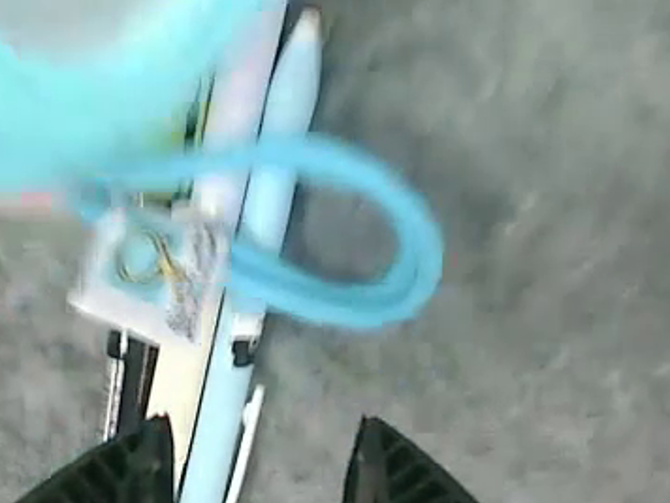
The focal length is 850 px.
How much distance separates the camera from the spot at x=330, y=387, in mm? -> 218 mm.
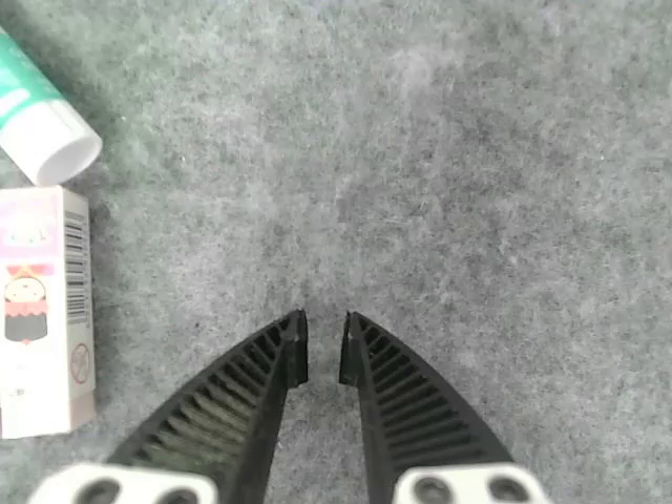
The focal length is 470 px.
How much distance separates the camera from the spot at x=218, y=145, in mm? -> 156 mm.
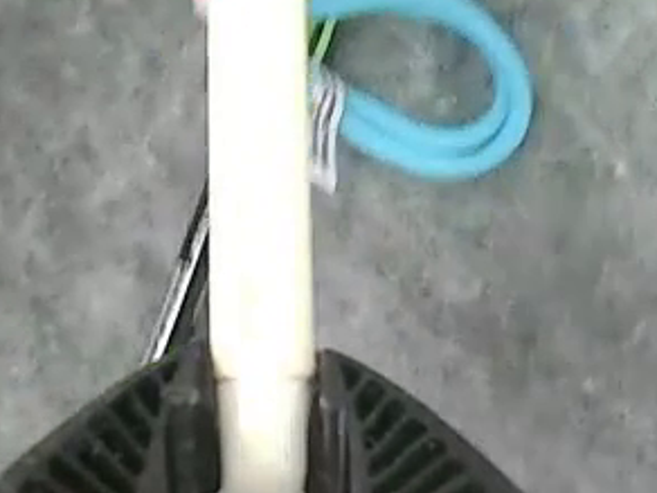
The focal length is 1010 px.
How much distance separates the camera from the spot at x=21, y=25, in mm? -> 249 mm.
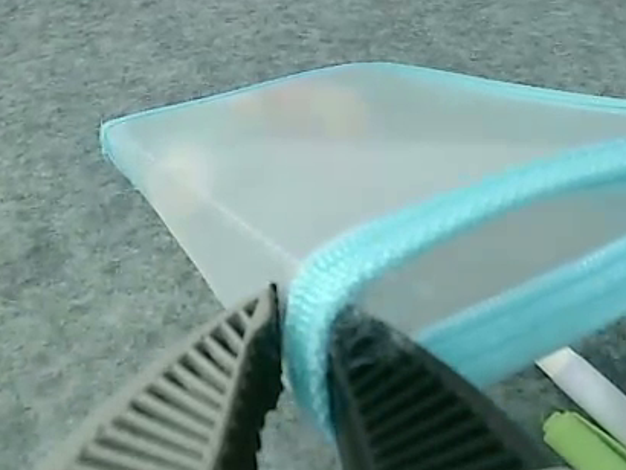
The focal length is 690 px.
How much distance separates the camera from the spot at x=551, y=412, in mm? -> 227 mm.
